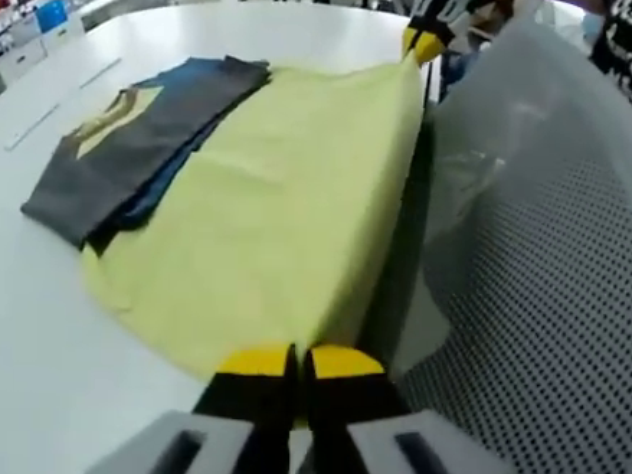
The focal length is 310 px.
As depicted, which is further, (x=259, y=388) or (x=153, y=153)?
(x=153, y=153)

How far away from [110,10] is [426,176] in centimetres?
351.7

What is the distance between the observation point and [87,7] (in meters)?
1.712

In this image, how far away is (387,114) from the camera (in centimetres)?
20.2

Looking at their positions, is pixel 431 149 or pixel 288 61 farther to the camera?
pixel 288 61

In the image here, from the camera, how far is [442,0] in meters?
0.254

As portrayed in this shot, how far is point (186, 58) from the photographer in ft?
1.348

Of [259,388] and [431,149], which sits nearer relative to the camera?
[259,388]

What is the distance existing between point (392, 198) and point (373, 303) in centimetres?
6.8

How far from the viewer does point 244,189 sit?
0.235 metres

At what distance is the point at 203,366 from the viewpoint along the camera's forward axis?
0.521 ft

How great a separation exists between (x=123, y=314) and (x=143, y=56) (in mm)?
520

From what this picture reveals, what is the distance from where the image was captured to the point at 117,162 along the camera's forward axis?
9.81 inches

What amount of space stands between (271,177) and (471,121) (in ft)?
0.585

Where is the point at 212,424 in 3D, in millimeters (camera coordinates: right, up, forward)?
(-25, -47, 62)

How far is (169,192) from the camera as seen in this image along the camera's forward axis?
234 mm

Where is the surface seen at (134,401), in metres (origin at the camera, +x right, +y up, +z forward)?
(-0.108, -0.103, 0.141)

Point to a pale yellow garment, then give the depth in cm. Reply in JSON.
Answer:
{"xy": [269, 202], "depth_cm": 22.8}
